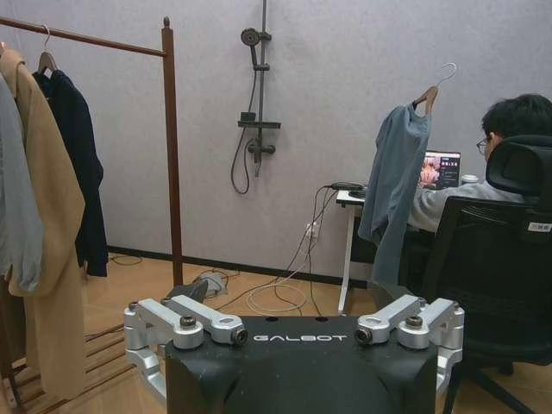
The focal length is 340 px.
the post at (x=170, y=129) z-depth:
60 in
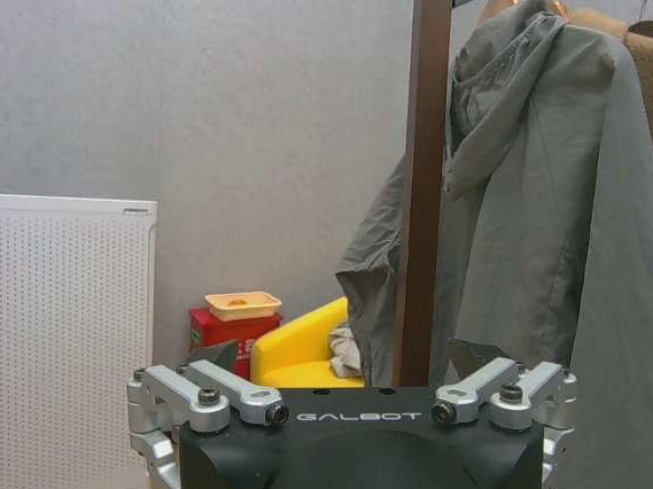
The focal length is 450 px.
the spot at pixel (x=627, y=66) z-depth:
13 in
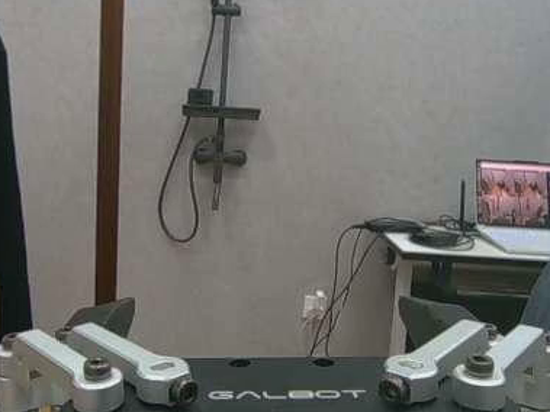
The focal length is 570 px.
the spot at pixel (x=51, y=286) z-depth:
87 in
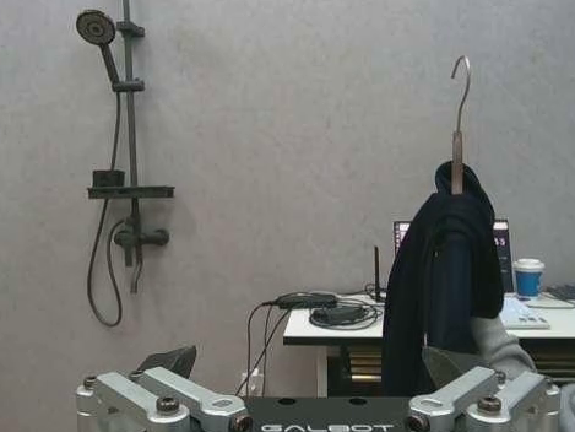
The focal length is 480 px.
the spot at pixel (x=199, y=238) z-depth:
69 in
